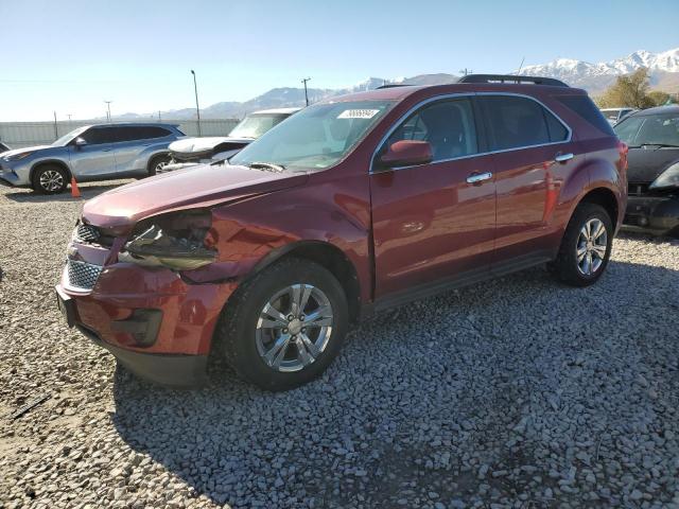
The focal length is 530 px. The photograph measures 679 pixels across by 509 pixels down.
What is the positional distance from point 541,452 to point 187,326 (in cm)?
189

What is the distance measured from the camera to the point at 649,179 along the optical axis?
6.82m

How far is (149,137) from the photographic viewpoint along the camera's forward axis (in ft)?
46.4

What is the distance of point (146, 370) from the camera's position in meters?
2.89

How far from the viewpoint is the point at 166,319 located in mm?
2775

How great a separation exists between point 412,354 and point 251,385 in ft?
3.69

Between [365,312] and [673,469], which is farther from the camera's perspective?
[365,312]

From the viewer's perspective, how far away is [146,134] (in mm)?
14133

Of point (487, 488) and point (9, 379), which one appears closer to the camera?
point (487, 488)

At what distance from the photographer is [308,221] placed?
3119mm

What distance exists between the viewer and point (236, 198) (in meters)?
2.96

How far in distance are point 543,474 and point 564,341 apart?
5.23 feet

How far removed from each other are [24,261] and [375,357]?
5.08 metres

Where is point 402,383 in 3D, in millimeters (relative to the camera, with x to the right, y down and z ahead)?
(393, 802, 3318)

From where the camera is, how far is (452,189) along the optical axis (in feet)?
12.4

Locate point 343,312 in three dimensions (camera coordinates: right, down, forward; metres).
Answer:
(0.02, 0.36, 3.34)

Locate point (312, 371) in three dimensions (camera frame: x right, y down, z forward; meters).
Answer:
(-0.17, 0.72, 3.28)

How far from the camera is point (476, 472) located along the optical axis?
8.17 feet

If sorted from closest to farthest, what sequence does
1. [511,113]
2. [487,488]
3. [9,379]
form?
[487,488] < [9,379] < [511,113]

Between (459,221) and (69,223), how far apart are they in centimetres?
791

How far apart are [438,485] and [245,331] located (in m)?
1.27

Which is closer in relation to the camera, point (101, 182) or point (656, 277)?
point (656, 277)

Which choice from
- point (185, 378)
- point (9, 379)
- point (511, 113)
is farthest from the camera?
point (511, 113)
